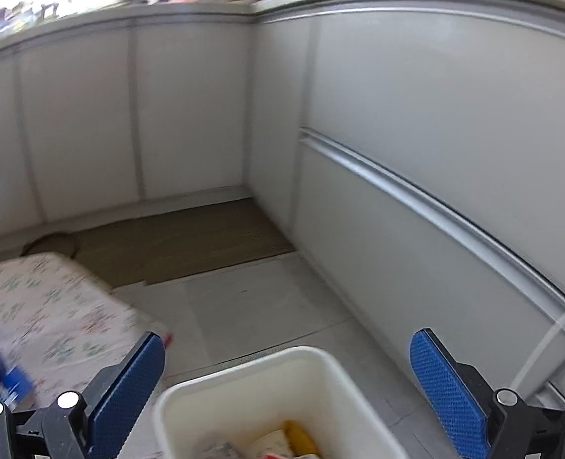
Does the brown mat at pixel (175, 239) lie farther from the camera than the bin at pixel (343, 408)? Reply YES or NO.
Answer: YES
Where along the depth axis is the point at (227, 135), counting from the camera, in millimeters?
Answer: 1052 mm
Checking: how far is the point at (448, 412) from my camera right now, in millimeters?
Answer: 68 mm
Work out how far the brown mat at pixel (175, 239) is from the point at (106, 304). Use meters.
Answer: 0.602 m
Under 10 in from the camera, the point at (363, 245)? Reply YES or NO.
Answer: NO
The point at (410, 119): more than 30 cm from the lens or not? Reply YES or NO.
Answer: YES
